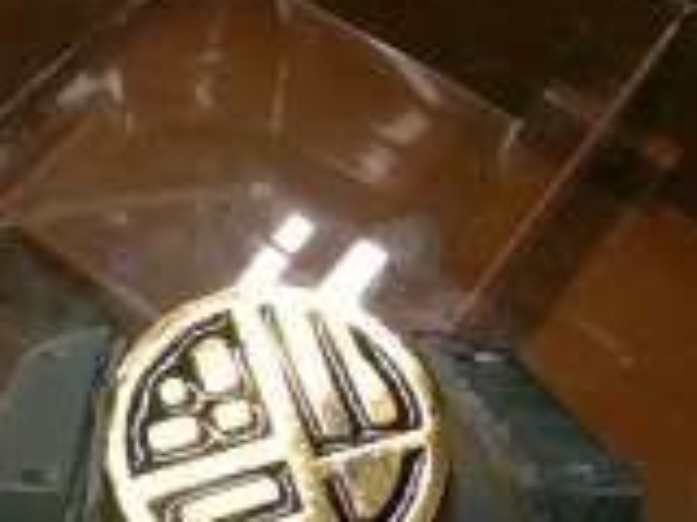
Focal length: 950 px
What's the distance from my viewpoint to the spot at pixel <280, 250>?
Somewhere near 22.6 centimeters.
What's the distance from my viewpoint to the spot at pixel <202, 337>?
Somewhere near 9.1 centimeters.
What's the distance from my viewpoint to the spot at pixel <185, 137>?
Somewhere near 23.8 centimeters.
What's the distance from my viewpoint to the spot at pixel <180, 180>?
Somewhere near 23.1 centimeters.
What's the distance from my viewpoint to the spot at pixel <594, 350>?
Somewhere near 22.2 centimeters.
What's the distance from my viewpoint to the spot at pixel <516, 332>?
Somewhere near 21.7 centimeters.
